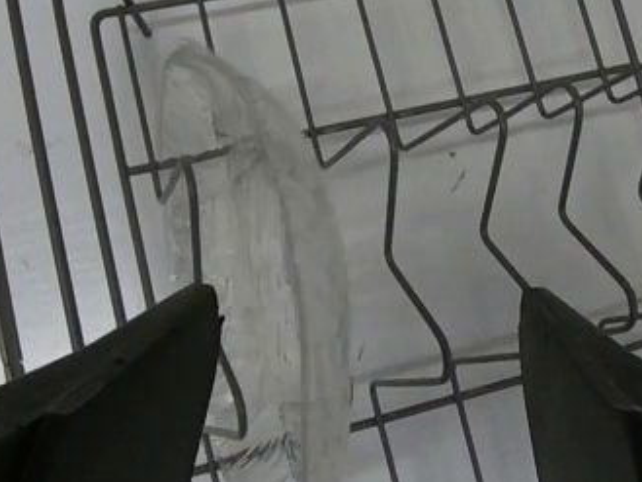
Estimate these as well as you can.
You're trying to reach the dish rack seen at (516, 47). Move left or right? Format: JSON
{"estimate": "right"}

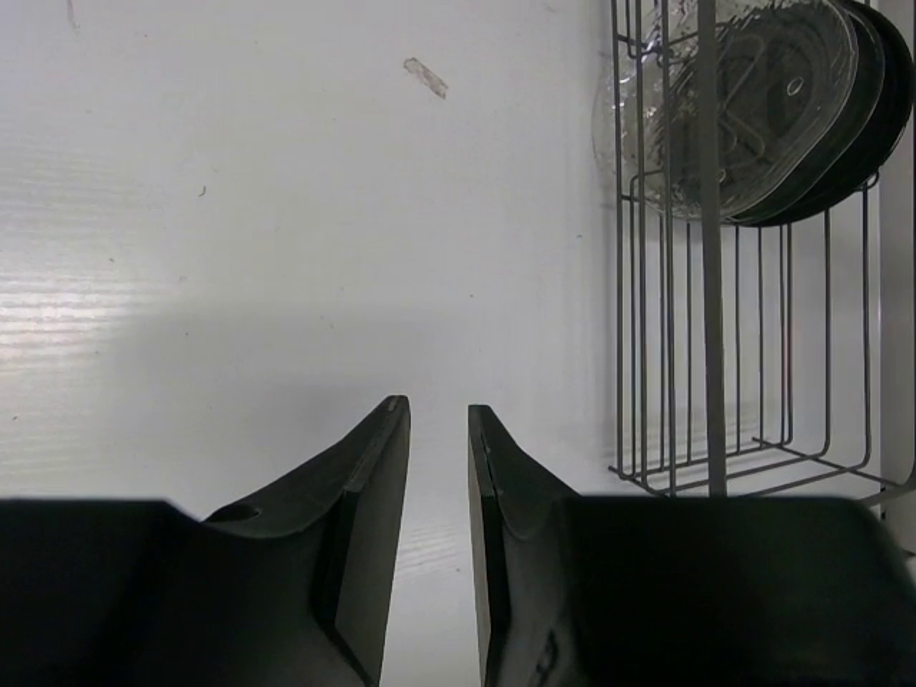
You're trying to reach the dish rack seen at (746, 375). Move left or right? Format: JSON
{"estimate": "right"}

